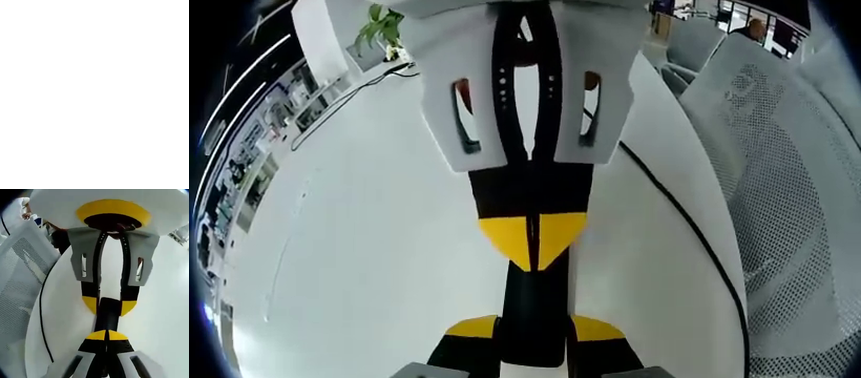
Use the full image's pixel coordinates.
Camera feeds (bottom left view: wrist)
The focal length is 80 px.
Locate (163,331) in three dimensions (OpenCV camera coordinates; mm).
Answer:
(152, 107, 115)

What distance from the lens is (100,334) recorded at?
91 mm

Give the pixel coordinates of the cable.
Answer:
(41, 319)

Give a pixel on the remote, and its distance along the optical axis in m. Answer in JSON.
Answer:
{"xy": [108, 315], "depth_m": 0.131}

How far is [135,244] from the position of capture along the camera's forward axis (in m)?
0.066

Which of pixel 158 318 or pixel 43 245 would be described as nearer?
pixel 158 318

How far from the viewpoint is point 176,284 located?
16.5cm

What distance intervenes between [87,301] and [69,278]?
96 millimetres

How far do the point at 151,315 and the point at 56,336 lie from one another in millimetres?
205

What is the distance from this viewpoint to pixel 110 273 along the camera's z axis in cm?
19.2

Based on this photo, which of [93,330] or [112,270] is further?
[112,270]

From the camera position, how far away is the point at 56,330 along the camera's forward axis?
0.454ft

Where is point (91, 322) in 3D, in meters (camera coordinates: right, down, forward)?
(-0.008, 0.074, 0.144)

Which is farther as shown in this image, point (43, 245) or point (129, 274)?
point (43, 245)

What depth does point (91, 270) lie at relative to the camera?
0.303 feet

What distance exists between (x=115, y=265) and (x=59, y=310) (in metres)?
0.167

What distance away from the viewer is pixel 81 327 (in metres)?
0.141

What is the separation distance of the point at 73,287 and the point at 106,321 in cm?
10.1

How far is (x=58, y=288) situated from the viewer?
0.181m
